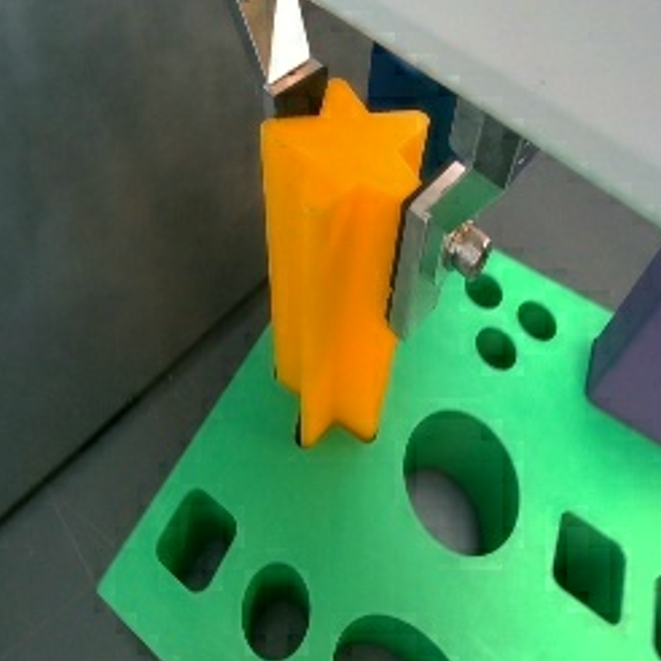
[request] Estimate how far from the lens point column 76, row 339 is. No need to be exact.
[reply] I'd estimate 9 inches.
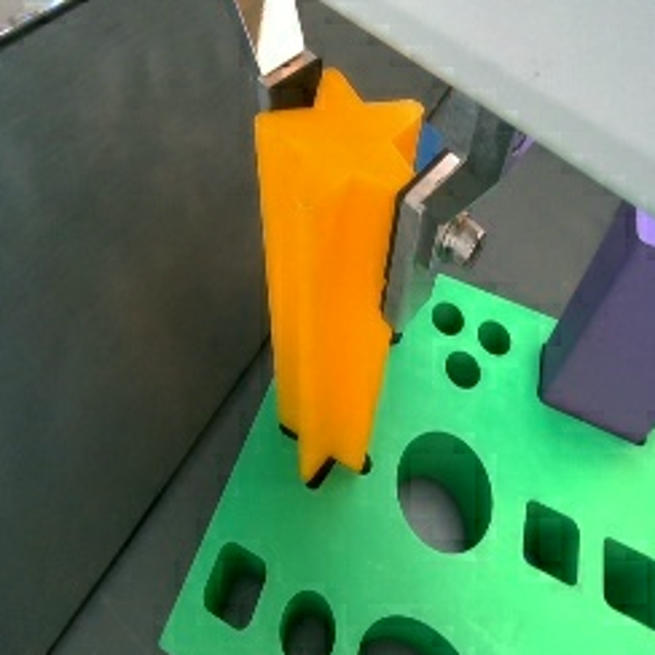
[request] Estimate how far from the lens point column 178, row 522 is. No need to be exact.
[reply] I'd estimate 11 inches.
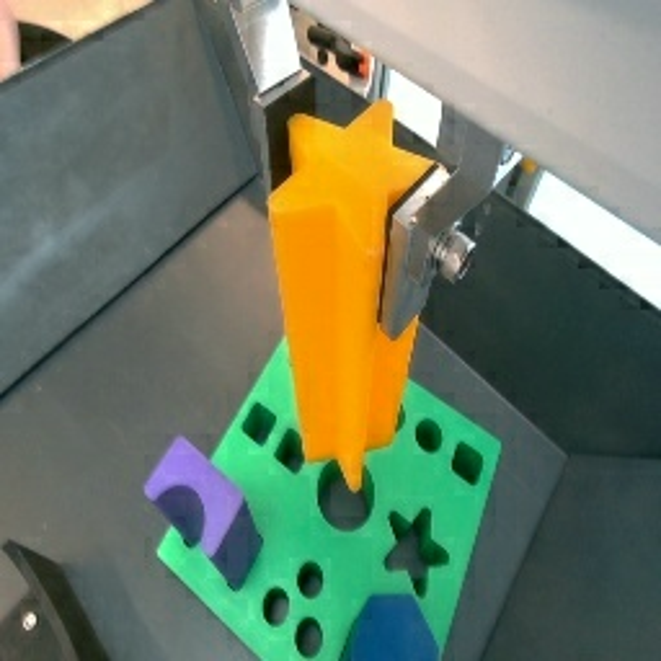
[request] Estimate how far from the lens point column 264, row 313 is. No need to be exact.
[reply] I'd estimate 20 inches.
